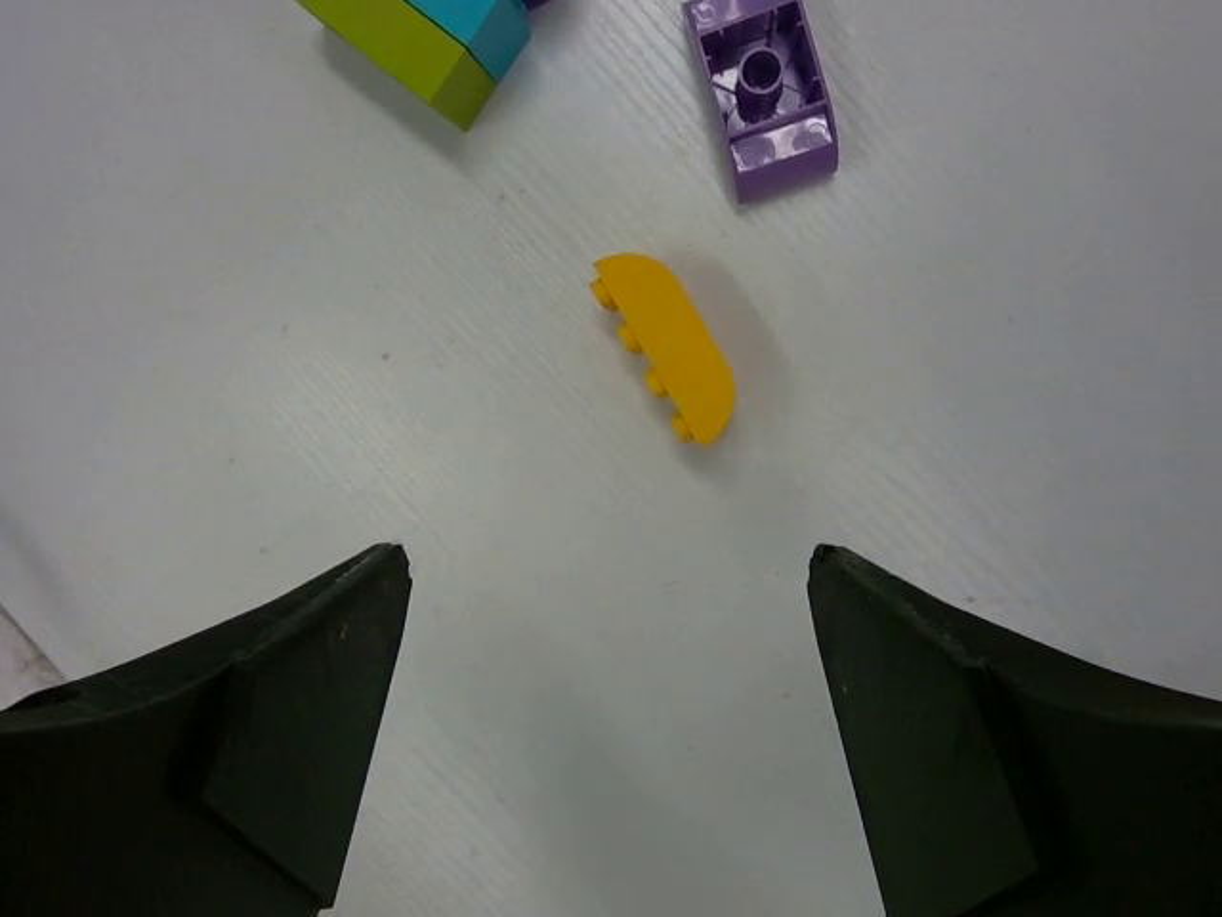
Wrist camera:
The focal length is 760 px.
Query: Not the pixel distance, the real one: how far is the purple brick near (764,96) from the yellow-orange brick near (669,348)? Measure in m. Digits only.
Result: 0.078
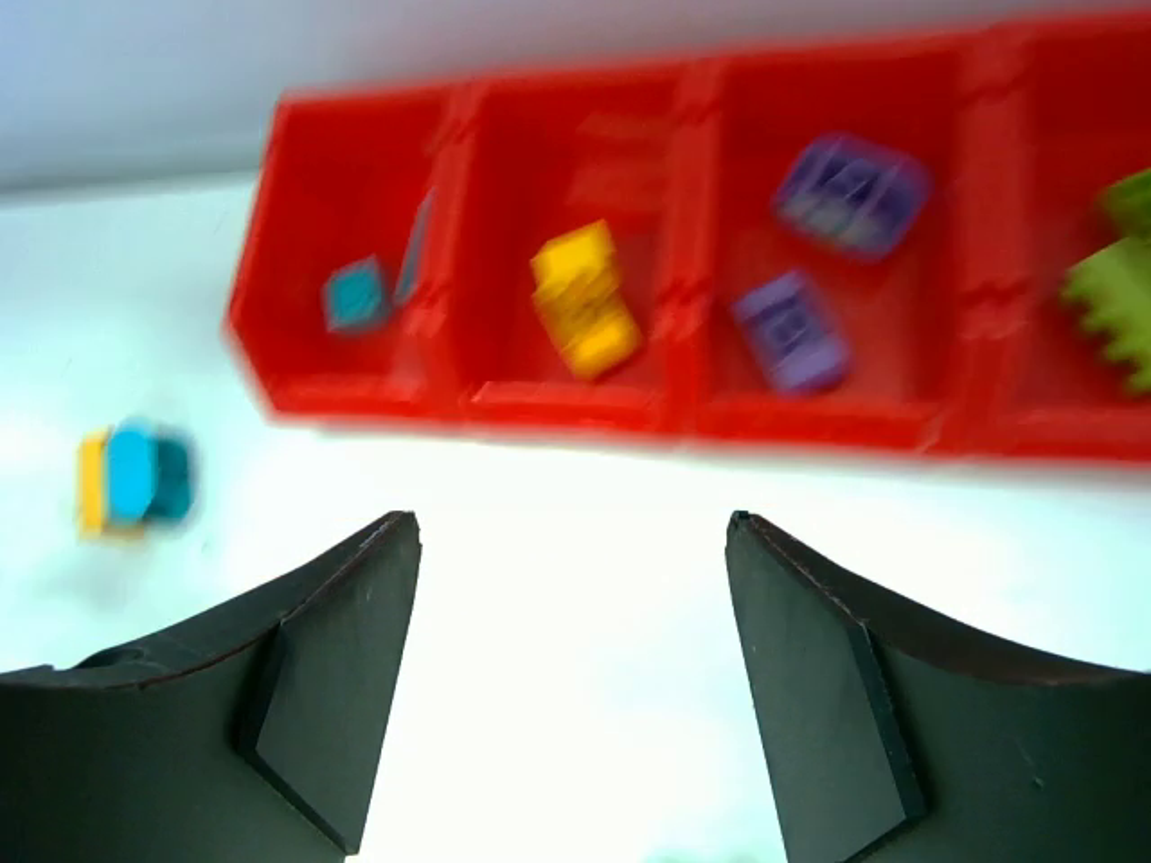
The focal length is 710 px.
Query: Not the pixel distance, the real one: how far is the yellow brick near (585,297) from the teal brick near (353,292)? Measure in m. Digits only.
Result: 0.151
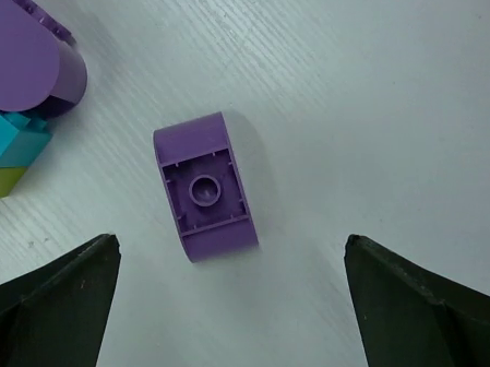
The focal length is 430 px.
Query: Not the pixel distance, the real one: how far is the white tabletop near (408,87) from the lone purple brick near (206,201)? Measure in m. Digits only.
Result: 0.107
